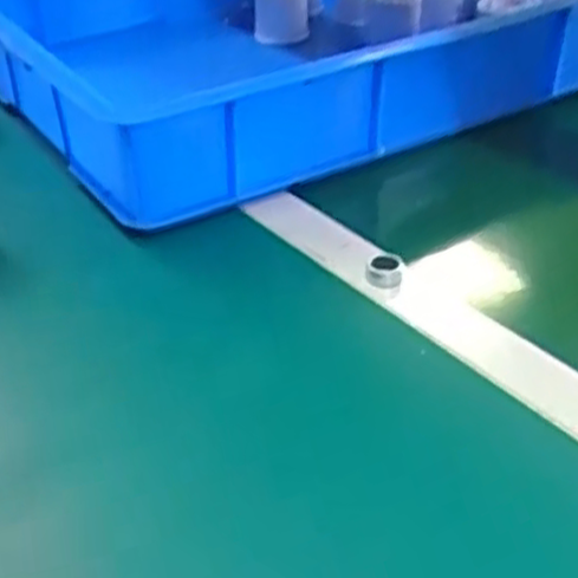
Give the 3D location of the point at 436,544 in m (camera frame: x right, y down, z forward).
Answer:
(0.073, 0.127, 0.432)

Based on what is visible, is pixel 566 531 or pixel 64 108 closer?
pixel 566 531

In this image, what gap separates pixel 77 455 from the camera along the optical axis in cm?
43.8

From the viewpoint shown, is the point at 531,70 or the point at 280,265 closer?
the point at 280,265

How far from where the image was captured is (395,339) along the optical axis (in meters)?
0.491

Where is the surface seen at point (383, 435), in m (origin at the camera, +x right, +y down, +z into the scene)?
(0.048, 0.074, 0.443)

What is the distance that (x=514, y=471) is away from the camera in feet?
1.450

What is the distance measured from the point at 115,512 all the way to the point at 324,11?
0.629m

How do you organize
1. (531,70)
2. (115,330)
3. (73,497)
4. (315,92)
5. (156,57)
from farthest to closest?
1. (156,57)
2. (531,70)
3. (315,92)
4. (115,330)
5. (73,497)

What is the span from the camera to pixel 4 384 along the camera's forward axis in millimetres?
489

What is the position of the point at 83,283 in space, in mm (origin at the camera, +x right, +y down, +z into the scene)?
(-134, -4, 567)

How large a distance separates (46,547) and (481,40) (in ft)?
1.529

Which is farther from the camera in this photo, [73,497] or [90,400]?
[90,400]

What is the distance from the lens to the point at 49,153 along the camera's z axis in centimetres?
72.6

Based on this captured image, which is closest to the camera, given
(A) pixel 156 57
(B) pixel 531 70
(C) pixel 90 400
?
(C) pixel 90 400

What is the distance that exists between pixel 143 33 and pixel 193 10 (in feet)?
0.198

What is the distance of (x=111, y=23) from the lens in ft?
2.846

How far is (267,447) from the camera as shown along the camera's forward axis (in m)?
0.435

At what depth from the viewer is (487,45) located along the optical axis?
66.4 centimetres

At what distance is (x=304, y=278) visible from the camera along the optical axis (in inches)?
20.81

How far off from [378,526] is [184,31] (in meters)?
0.577

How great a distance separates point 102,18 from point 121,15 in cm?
1.8

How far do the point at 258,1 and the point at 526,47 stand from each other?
28.2cm
